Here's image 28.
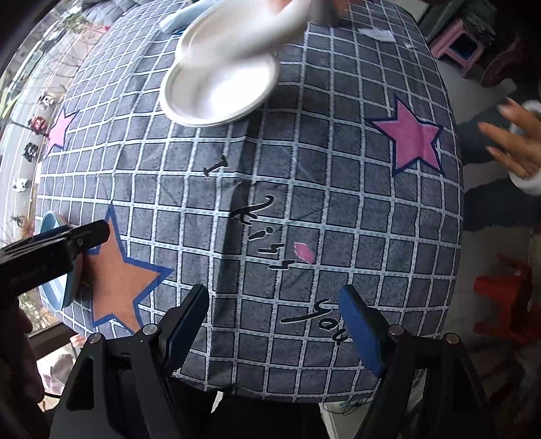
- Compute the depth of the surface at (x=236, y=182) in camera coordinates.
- 200 millimetres.
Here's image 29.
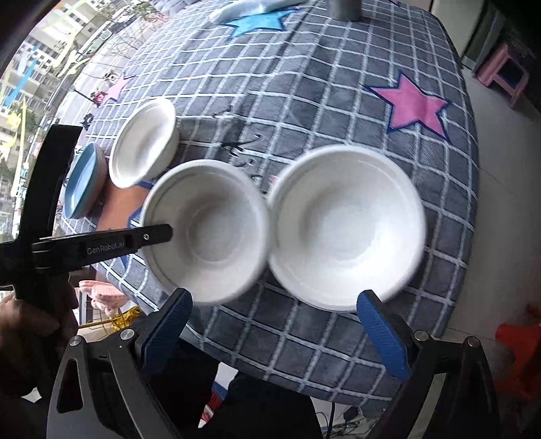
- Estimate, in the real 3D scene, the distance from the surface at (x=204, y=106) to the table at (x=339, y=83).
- 164 millimetres.
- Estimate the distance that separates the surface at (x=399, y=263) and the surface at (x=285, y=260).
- 92 millimetres.
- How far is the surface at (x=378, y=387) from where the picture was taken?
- 137 millimetres.
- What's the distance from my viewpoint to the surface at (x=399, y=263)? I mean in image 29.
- 140 millimetres.
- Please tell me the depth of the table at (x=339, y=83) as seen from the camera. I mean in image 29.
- 193 millimetres.
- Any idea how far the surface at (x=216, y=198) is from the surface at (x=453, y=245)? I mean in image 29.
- 221 millimetres.
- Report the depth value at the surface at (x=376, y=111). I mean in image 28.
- 206 millimetres.
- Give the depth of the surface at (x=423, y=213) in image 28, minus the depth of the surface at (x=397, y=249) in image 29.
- 50 millimetres.
